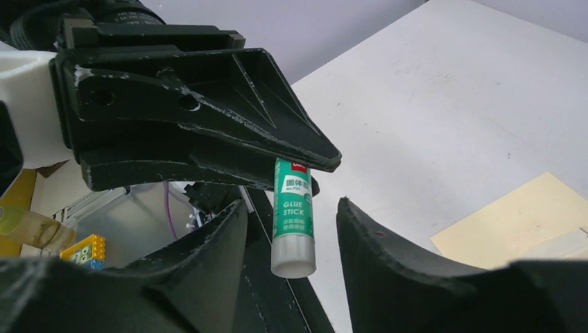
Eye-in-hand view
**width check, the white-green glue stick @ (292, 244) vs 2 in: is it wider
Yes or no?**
no

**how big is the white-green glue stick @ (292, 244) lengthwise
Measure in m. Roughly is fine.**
Estimated 0.06 m.

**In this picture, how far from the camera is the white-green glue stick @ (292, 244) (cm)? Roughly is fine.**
Approximately 12 cm.

